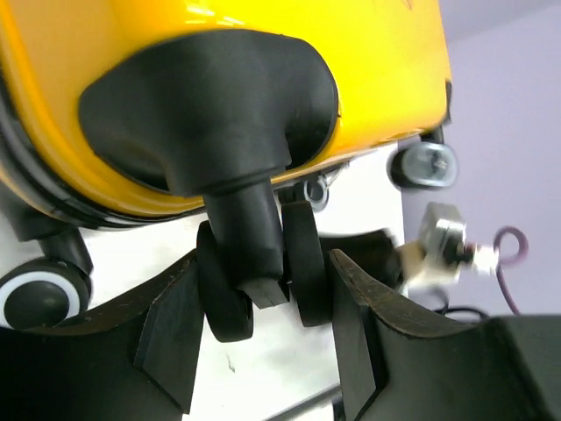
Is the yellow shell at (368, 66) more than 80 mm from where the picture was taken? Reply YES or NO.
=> YES
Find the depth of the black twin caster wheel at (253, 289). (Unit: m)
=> 0.123 m
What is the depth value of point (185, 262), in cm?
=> 12.3 cm
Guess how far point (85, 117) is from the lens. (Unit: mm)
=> 107 mm
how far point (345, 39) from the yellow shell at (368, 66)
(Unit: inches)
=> 0.8 in
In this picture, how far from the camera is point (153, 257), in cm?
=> 32.5 cm
